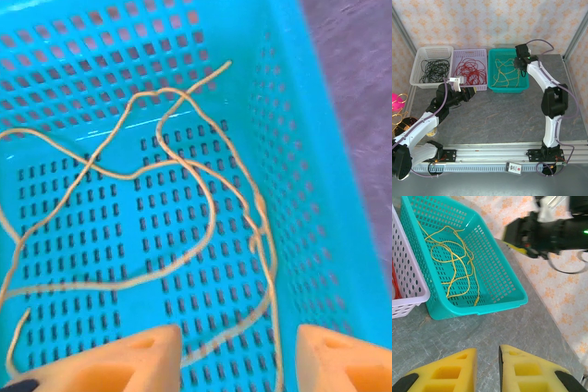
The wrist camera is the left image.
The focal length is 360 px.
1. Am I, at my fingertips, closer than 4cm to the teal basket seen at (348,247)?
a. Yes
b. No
b.
